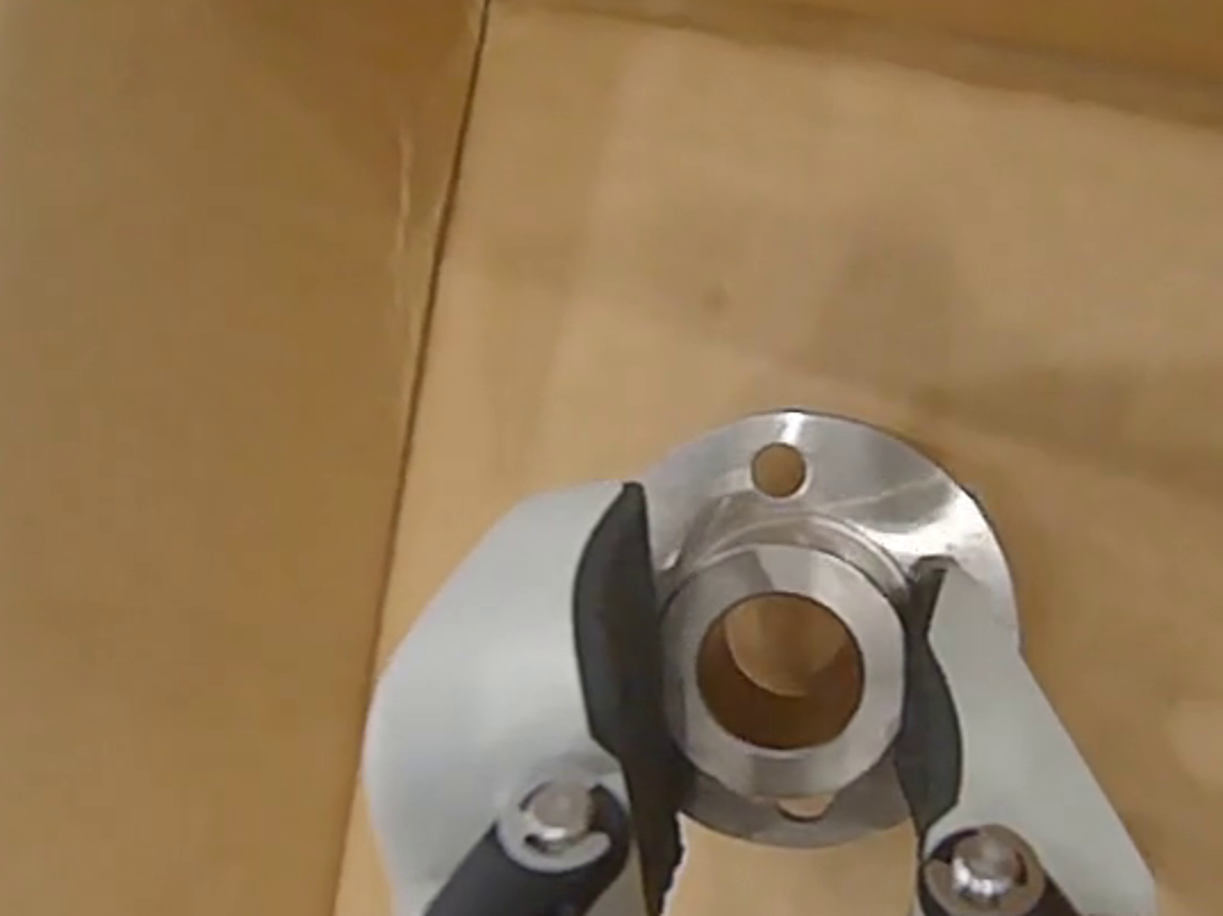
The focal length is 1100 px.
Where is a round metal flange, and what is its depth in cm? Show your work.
Pixel: (814, 509)
Edges: (815, 412), (858, 834)
Size in pixels = √((858 - 815)² + (834 - 412)²) = 424 px
Real size ≈ 5.1 cm
Depth = focal length × real size / size in pixels = 1100 × 5.1 / 424 = 13.2 cm
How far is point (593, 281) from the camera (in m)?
0.158
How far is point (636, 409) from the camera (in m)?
0.158
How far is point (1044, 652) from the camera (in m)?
0.136
